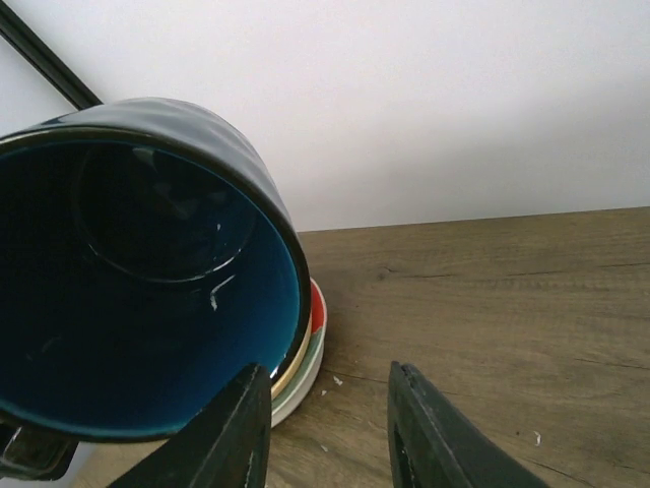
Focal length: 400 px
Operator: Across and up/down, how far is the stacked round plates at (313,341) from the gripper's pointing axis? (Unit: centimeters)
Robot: left by 1.6 centimeters, down by 20.9 centimeters
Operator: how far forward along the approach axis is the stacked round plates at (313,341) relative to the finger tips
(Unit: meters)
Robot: ~0.276 meters
